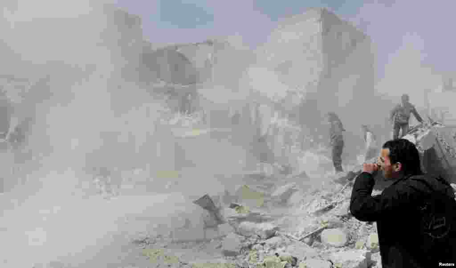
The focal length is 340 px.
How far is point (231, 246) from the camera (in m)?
4.66
